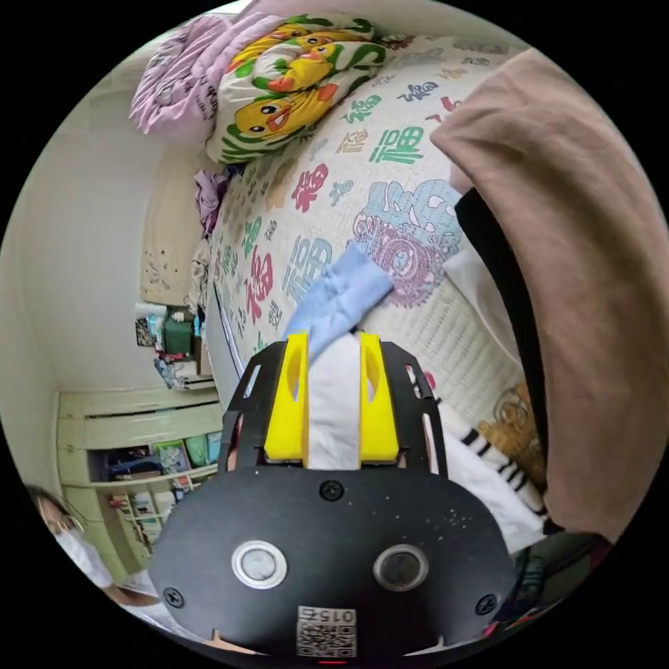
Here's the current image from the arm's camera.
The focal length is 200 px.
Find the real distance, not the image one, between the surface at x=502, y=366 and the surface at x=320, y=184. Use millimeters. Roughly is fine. 462 millimeters
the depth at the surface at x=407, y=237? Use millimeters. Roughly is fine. 229 millimeters
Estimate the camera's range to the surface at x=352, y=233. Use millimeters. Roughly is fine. 295 millimeters
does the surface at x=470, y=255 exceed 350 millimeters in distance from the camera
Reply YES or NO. NO
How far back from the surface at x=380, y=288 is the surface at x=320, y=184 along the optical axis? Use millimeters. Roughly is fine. 96 millimeters
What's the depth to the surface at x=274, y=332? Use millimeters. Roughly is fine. 483 millimeters
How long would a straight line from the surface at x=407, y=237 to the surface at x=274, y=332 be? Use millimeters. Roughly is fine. 374 millimeters
